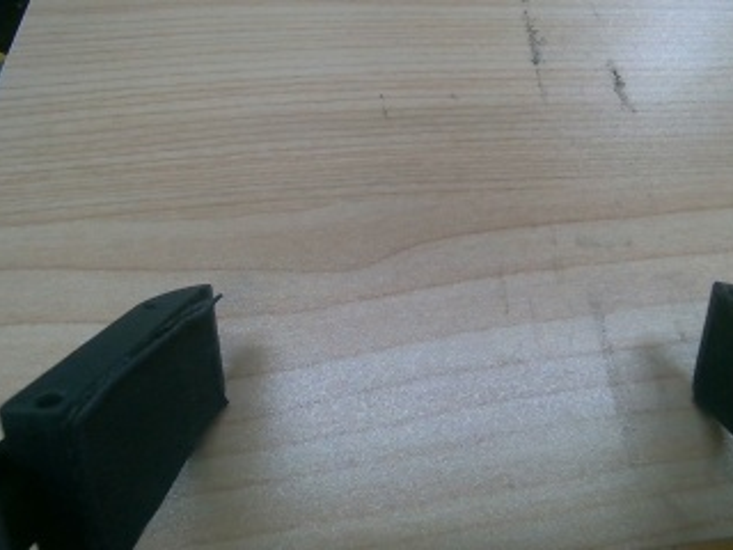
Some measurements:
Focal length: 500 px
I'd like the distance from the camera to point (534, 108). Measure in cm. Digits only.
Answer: 13.0
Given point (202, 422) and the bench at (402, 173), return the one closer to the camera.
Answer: point (202, 422)
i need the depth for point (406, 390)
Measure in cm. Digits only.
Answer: 10.0
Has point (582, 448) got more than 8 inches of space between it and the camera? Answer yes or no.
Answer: no
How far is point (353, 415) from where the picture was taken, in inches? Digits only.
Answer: 3.9
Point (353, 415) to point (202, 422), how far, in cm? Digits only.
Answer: 2.9
